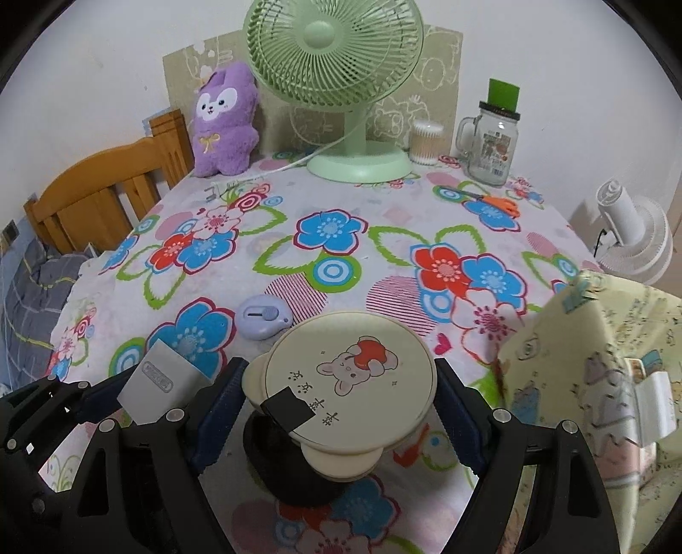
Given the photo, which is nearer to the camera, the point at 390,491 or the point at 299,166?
the point at 390,491

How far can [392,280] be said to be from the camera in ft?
0.724

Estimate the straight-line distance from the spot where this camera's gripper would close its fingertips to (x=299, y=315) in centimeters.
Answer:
7.8

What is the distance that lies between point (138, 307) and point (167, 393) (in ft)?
0.533

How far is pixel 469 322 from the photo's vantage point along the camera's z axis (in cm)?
18.8

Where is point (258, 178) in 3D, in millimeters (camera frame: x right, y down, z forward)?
(-128, -181, 379)

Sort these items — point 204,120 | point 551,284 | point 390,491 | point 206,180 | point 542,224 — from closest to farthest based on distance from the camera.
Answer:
point 390,491
point 551,284
point 542,224
point 204,120
point 206,180

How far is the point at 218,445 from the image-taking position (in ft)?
0.241

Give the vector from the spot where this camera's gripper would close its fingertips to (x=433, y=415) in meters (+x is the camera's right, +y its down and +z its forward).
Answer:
(0.058, 0.040, 0.014)

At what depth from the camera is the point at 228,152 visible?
37.1cm

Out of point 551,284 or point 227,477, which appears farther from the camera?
point 551,284

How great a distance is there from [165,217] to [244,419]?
13.04 inches

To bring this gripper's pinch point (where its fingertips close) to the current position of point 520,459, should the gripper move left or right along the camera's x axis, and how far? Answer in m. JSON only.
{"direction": "right", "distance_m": 0.048}

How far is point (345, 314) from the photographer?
0.129 meters

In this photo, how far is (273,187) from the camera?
352 millimetres

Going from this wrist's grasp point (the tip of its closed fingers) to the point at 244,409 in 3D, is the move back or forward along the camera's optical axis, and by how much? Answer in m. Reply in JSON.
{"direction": "forward", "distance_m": 0.019}

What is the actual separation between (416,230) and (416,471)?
0.751ft

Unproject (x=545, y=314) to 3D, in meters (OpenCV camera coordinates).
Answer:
(0.110, 0.012, 0.108)

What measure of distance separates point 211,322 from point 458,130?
0.538 meters

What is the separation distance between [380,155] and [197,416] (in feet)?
1.365

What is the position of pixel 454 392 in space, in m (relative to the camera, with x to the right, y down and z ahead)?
(0.042, 0.037, 0.085)

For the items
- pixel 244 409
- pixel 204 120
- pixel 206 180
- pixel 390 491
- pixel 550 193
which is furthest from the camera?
pixel 550 193

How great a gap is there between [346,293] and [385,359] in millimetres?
109

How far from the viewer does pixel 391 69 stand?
0.209 metres

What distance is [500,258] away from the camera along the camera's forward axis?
0.239m

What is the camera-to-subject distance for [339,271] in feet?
0.753

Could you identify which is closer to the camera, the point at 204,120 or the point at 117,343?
the point at 117,343
